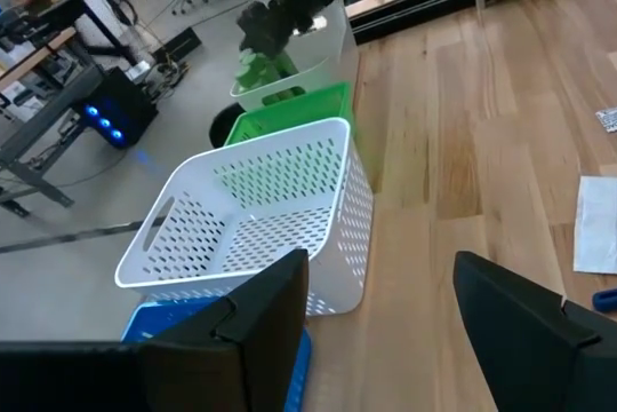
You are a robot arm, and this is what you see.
1. Is the white perforated basket at pixel column 269, row 196 sitting left or right of the fingertips?
a. right
b. left
b
2. Would a 60 cm advance of the TCP along its approach vector fall short of the white perforated basket at pixel column 269, row 196?
a. No
b. Yes
a
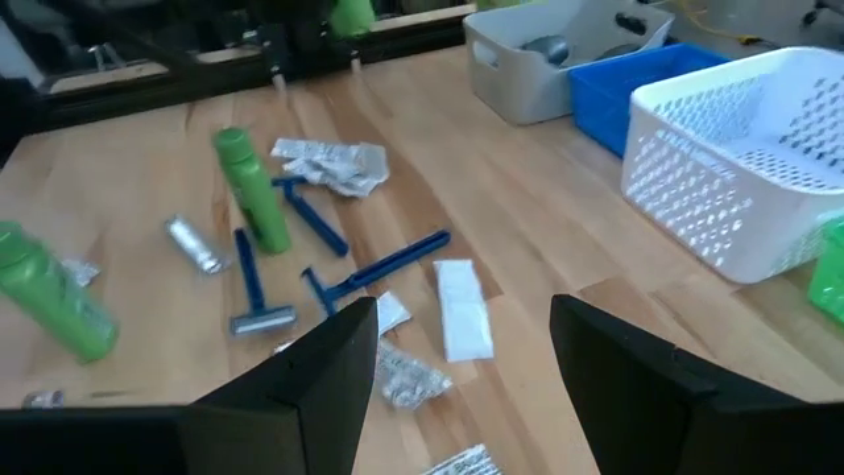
3. Is the white bin at pixel column 733, row 177 sitting left or right of the fingertips?
a. left
b. right
b
4. Would a 20 cm advance of the TCP along its approach vector fall short of the white bin at pixel column 733, row 177?
a. Yes
b. No
b
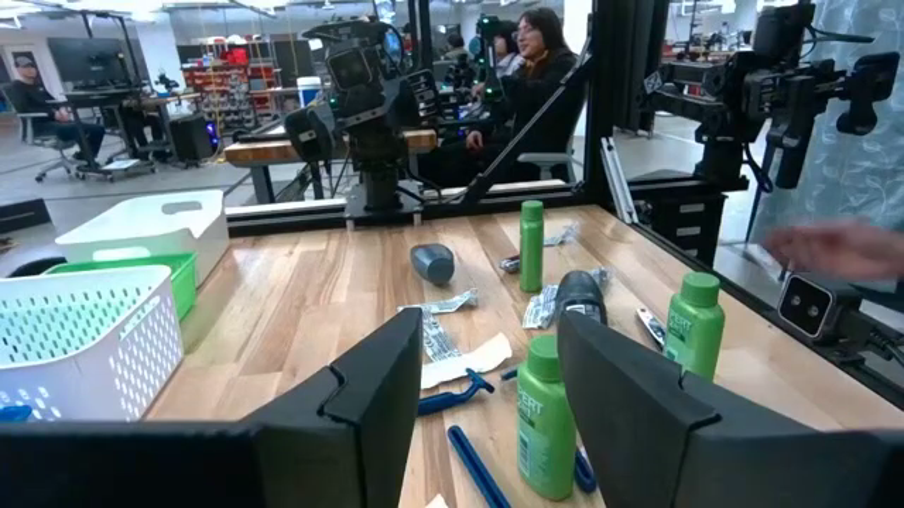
5. Is the white perforated bin at pixel column 89, row 322 sitting left or right of the fingertips?
a. left
b. right
a
6. Would a 10 cm advance of the TCP along its approach vector fall short of the white perforated bin at pixel column 89, row 322?
a. No
b. Yes
b
